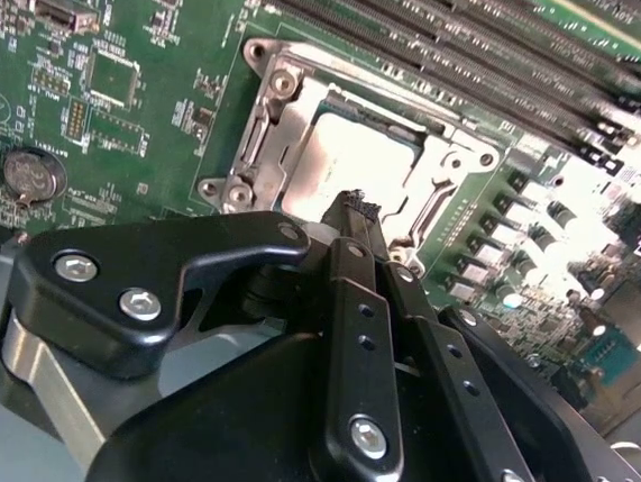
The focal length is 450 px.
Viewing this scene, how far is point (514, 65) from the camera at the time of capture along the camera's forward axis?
153 mm

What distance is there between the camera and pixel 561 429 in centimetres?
9.0

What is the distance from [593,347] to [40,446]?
236 mm

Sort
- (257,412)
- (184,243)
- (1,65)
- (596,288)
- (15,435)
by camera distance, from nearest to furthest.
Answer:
(257,412) < (184,243) < (15,435) < (1,65) < (596,288)

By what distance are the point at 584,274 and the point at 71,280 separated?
20.1 centimetres

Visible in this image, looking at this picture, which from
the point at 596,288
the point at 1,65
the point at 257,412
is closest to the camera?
the point at 257,412

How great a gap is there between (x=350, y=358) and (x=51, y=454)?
0.116 meters

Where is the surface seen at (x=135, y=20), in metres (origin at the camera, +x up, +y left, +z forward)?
(0.075, 0.063, 0.151)

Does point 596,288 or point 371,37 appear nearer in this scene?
point 371,37

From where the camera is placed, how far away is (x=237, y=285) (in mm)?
108

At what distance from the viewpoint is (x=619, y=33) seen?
0.493ft

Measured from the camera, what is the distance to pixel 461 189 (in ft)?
0.586

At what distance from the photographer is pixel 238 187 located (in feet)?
0.564

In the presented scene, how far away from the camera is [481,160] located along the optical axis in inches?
6.83

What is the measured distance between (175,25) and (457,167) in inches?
4.42

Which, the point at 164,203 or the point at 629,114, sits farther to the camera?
the point at 164,203

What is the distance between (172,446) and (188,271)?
0.118ft

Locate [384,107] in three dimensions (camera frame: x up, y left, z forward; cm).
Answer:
(4.8, -2.3, 16.2)

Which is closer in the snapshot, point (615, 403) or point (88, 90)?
point (88, 90)

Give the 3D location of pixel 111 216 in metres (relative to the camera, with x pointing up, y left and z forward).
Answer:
(0.010, 0.089, 0.187)

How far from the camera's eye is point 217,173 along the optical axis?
177mm

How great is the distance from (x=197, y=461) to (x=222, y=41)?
0.139 metres

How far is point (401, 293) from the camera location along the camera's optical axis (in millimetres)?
115
